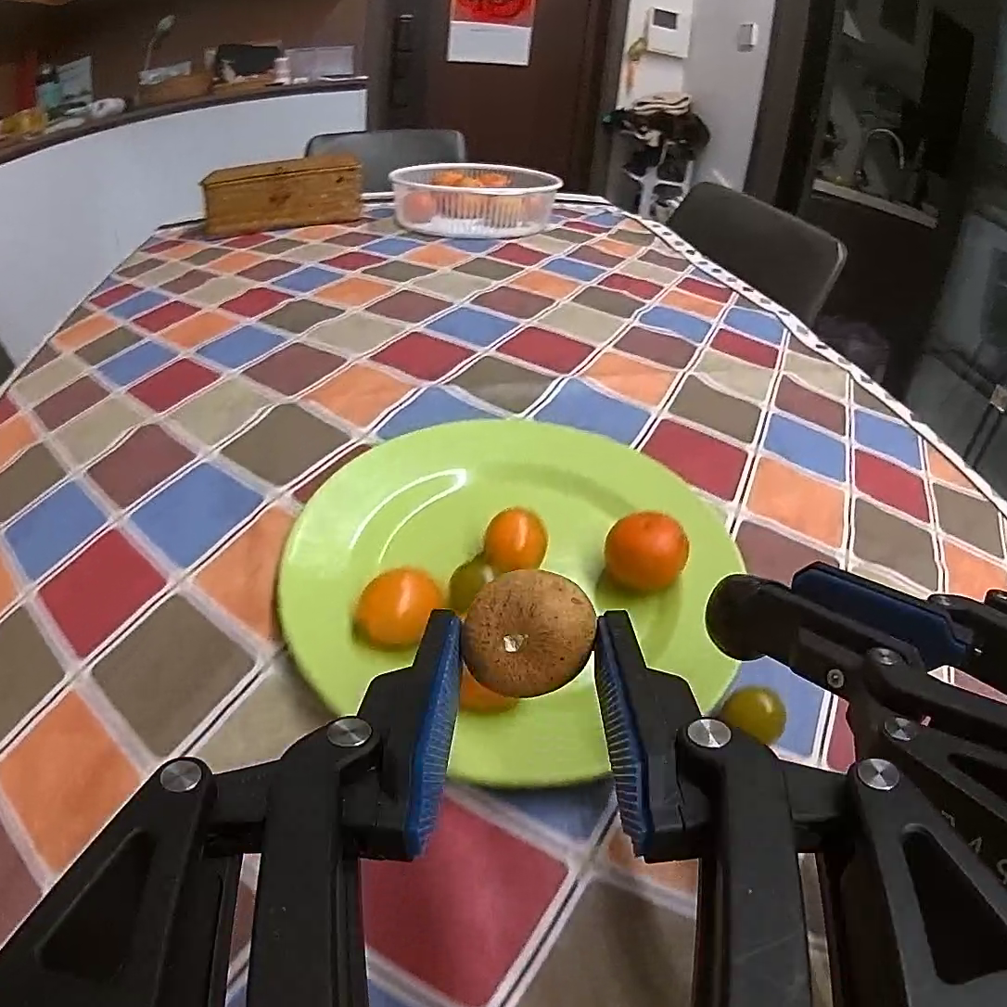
Query: How wide do my fingers need to spread to hold the brown round fruit seen at column 530, row 636? Give it in metres. Just the number.
Result: 0.026
Query: What's farther from the viewpoint: the brown round fruit seen at column 530, row 636 or the yellow-green fruit seen at column 755, row 712?
Result: yellow-green fruit
